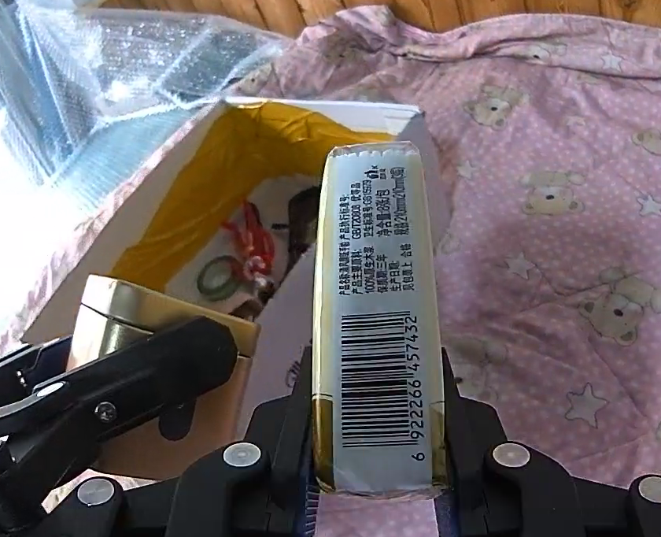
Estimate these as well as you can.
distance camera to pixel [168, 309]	126 millimeters.
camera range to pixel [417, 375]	84 millimeters.
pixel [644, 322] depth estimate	291 millimeters.
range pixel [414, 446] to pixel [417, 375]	13 millimeters.
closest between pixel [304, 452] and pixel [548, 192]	Pixel [304, 452].
